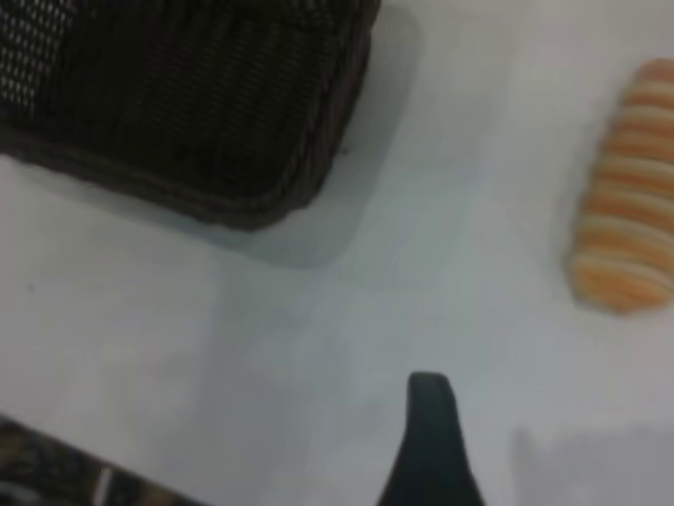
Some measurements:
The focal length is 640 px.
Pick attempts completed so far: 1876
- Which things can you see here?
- I can see a dark woven basket, a bread-like item, a white tabletop and a dark gripper finger.
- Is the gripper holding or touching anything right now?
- Nothing that can be seen.
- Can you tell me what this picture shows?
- A blurry view looking down at a white surface with a dark woven basket, a striped orange-brown item that looks like bread, and a dark gripper finger at the bottom edge.
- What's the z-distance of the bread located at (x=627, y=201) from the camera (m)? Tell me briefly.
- The bread located at (x=627, y=201) is at a depth of 0.341 m.
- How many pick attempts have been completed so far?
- So far, 1876 pick attempts have been completed.
